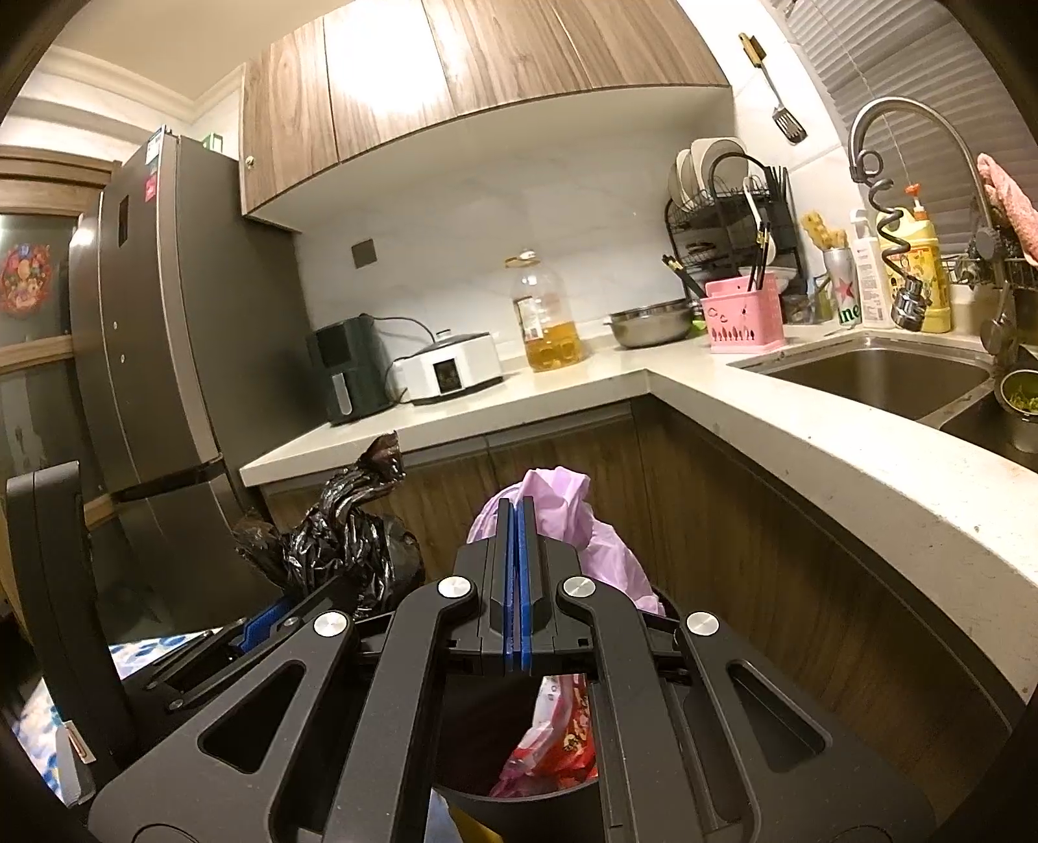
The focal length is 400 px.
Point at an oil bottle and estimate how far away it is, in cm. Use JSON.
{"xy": [538, 297], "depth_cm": 103.2}
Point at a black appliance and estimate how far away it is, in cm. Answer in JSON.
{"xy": [348, 355], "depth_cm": 108.7}
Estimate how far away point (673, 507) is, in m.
0.751
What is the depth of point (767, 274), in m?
0.558
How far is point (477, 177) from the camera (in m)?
1.168
